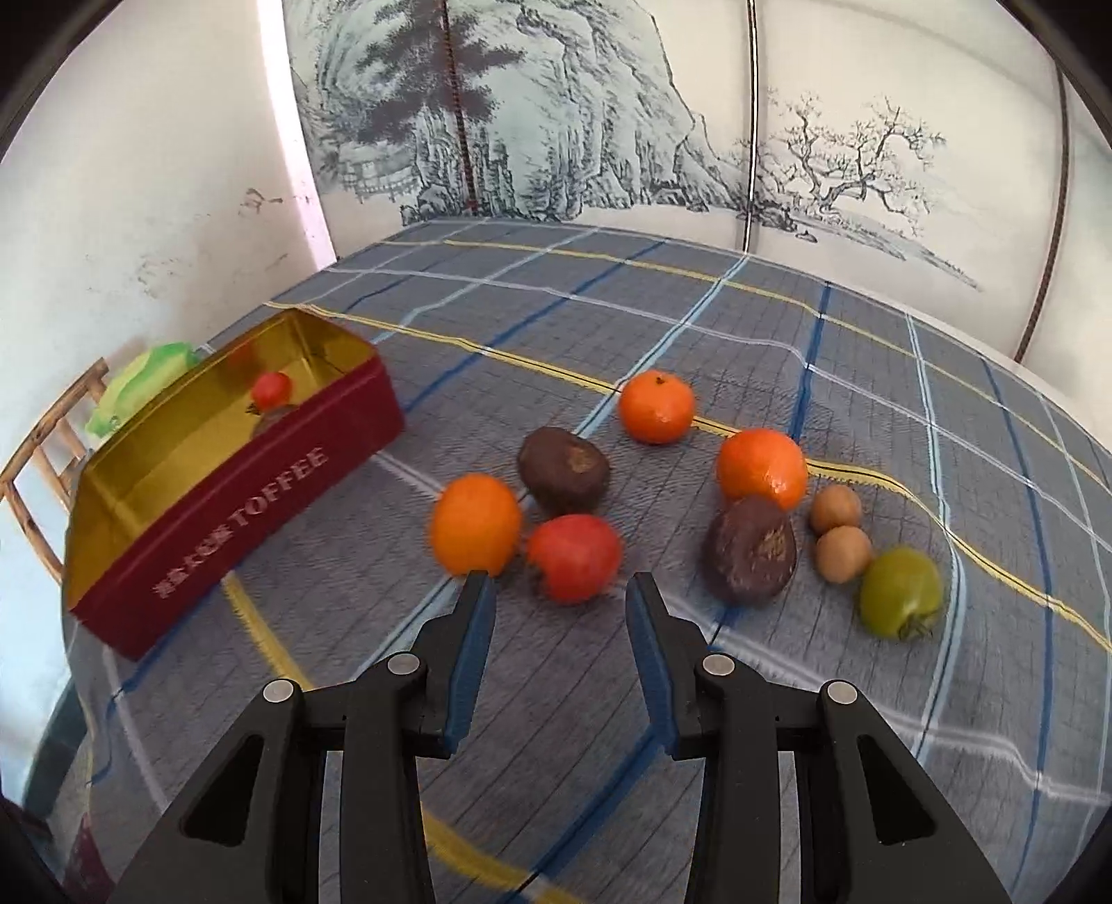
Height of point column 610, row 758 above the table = 0.0 centimeters
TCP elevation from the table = 3.0 centimeters
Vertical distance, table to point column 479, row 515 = 3.1 centimeters
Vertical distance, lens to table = 14.8 centimeters
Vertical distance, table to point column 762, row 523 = 2.9 centimeters
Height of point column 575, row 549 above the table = 2.6 centimeters
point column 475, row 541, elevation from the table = 2.6 centimeters
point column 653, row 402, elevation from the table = 2.5 centimeters
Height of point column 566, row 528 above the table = 2.8 centimeters
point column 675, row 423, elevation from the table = 1.6 centimeters
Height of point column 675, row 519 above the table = 0.0 centimeters
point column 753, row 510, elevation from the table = 3.1 centimeters
